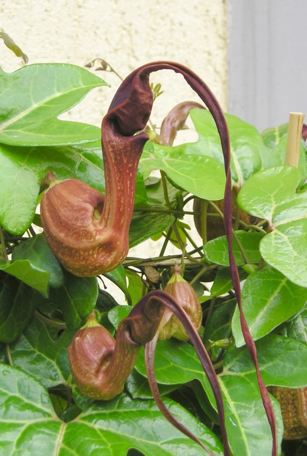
The 3D distance between the bamboo stake at pixel (294,138) and the flower bud at pixel (185,303) comes to 5 inches.
The flower bud at pixel (185,303) has a depth from the camera of 14 inches.
From where the picture was taken, point (29,106) is about 15 inches away.
